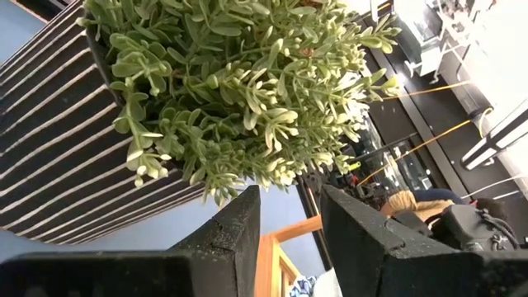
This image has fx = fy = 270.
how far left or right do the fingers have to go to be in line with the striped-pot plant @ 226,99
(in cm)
It's 2.7 cm left.

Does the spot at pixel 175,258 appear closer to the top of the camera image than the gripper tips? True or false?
False.

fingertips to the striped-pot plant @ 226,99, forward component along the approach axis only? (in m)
0.015 m forward.

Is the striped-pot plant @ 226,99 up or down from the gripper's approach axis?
Go up.

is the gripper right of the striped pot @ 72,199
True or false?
true

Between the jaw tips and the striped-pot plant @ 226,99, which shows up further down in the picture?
The jaw tips are further down in the picture.

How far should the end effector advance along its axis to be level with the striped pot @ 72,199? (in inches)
The striped pot @ 72,199: 0.9 in.

